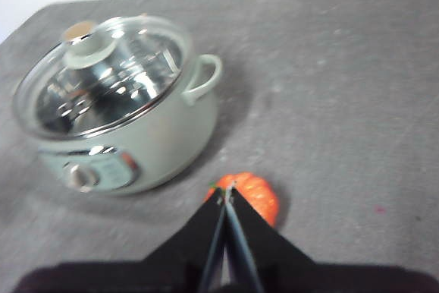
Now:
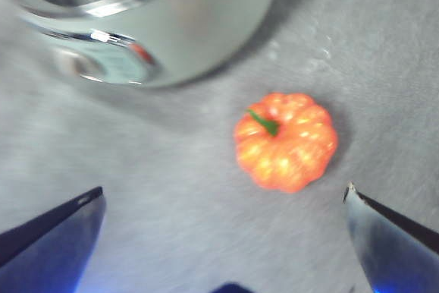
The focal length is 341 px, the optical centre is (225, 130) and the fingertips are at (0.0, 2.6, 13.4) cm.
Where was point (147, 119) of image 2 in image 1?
[133, 220]
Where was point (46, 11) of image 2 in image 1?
[57, 136]
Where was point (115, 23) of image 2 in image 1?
[109, 139]
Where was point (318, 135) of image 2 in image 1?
[261, 195]
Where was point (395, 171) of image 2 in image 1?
[324, 219]
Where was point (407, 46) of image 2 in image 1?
[312, 138]
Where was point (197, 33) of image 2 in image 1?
[166, 142]
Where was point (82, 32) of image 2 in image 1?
[83, 148]
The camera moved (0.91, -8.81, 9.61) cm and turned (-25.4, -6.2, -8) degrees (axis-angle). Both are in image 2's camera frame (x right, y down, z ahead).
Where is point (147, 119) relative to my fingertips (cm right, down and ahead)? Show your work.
Same point in image 1: (133, 220)
Lens distortion: small
With the camera's turn undone = (133, 220) rotated by (25.4, 6.2, 8) degrees = (172, 55)
Parallax in y = 55 - 119 = -64 px
Pixels from centre = 55 - 130 = -75 px
Depth = (focal length * move down - pixels from centre * move ahead) / parallax = (341 * (-8.81) - (-75) * 9.61) / (-64) = (-3004.21 - (-720.75)) / (-64) = -2283.46 / (-64) = 35.7 cm
Right of the camera = (x - centre x) * depth / focal length = (147 - 225) * 35.7 / 341 = -8.2 cm
Down from the camera = (y - centre y) * depth / focal length = (119 - 130) * 35.7 / 341 = -1.2 cm
From the fingertips = (right, down, depth) - fingertips = (-8.2, -1.2, 35.7) - (0.0, 2.6, 13.4) = (-8.2, -3.8, 22.3) cm
Would closing now pinch that exact spot? no
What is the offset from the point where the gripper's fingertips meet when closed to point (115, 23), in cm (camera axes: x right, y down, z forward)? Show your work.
Same point in image 1: (109, 139)
Lens distortion: small
With the camera's turn undone = (109, 139) rotated by (25.4, 6.2, 8) degrees = (151, -34)
Parallax in y = -34 - 23 = -57 px
Pixels from centre = -34 - 130 = -164 px
Depth = (focal length * move down - pixels from centre * move ahead) / parallax = (341 * (-8.81) - (-164) * 9.61) / (-57) = (-3004.21 - (-1576.04)) / (-57) = -1428.17 / (-57) = 25.1 cm
Right of the camera = (x - centre x) * depth / focal length = (115 - 225) * 25.1 / 341 = -8.1 cm
Down from the camera = (y - centre y) * depth / focal length = (23 - 130) * 25.1 / 341 = -7.9 cm
From the fingertips = (right, down, depth) - fingertips = (-8.1, -7.9, 25.1) - (0.0, 2.6, 13.4) = (-8.1, -10.5, 11.7) cm
Would closing now pinch that exact spot? no
